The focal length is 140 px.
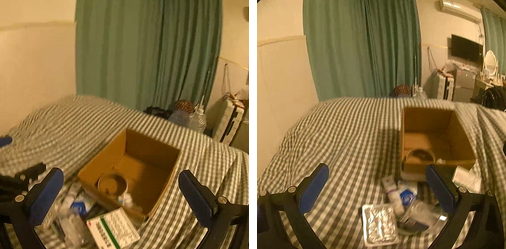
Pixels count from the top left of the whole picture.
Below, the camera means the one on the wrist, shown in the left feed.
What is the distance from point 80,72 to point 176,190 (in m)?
0.89

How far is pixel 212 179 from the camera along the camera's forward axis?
1.209 ft

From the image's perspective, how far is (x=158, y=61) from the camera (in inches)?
79.76

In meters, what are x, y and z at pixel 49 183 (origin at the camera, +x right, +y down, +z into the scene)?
(-0.052, 0.040, 0.080)

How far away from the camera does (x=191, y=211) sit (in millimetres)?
301

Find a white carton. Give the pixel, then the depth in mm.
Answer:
[113,231], 195 mm

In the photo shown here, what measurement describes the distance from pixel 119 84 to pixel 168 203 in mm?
1242

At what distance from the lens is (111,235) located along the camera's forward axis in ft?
0.62

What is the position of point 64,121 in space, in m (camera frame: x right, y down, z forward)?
(-0.272, -0.016, 0.585)

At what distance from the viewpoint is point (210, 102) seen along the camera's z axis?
6.042ft

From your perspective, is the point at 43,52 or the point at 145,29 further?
the point at 145,29

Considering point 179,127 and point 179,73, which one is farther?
point 179,73

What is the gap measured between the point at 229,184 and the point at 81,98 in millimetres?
785

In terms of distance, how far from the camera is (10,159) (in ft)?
1.08

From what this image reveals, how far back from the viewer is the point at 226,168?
1.265 feet

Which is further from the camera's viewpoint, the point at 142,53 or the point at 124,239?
the point at 142,53

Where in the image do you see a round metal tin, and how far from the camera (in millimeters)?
(113, 184), 383 millimeters

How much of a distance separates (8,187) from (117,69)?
4.302 ft

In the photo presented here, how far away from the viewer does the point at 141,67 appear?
1.63 metres
